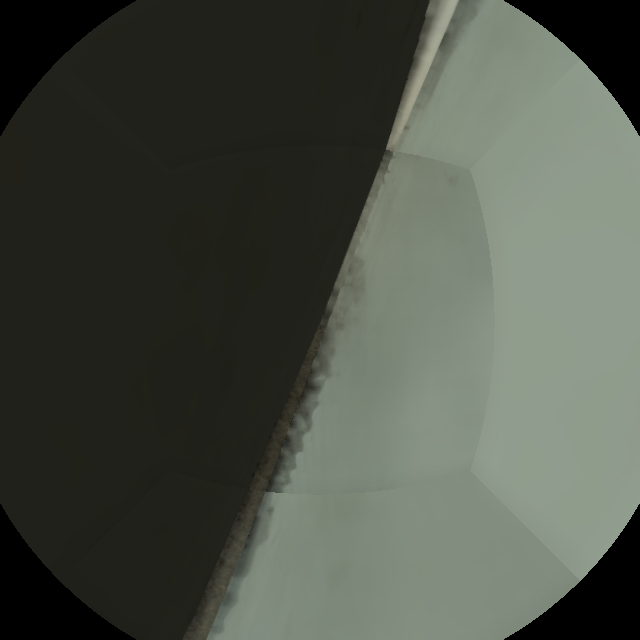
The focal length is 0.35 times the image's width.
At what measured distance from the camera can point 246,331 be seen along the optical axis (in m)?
0.17

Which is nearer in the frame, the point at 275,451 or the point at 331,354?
the point at 331,354

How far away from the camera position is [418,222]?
17.2 cm

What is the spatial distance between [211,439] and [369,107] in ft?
1.55

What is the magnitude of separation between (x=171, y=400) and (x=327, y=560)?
0.374ft

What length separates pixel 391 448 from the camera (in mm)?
81

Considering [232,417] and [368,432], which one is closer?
[368,432]

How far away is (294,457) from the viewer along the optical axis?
1.336 ft

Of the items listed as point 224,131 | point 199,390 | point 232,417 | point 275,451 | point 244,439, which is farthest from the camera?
point 275,451

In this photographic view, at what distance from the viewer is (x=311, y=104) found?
88 millimetres

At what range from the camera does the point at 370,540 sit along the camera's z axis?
52 millimetres

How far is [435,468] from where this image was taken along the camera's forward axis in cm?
4.9

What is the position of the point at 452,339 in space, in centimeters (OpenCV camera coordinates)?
(4.9, 0.7, 7.2)

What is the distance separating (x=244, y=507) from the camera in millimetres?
920

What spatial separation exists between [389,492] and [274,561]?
0.738ft

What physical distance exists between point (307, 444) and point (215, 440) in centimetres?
18.7

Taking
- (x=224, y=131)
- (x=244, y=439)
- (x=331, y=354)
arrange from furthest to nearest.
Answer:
(x=331, y=354) → (x=244, y=439) → (x=224, y=131)

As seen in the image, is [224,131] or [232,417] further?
[232,417]

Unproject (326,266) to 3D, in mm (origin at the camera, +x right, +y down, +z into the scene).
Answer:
(19, -158, 643)

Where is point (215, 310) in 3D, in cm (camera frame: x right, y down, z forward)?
(-5.3, -0.5, 10.4)

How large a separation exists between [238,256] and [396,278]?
0.14 meters

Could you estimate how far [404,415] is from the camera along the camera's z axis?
0.277ft

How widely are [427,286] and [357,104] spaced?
236 millimetres
